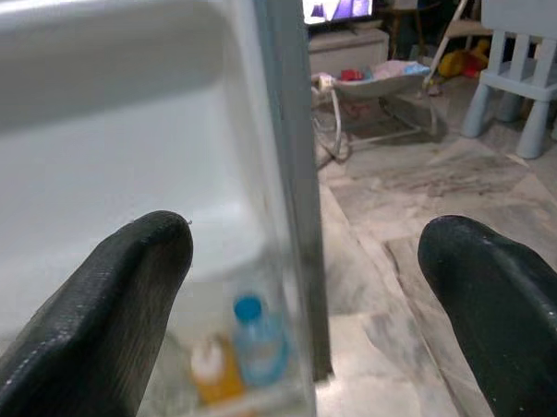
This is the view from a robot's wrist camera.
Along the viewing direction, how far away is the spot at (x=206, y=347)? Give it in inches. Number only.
18.2

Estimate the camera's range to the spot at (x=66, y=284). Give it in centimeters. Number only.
6.6

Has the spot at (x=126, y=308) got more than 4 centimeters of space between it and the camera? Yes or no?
yes

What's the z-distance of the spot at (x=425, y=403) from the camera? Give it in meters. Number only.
0.800

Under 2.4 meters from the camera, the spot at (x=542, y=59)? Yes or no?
yes

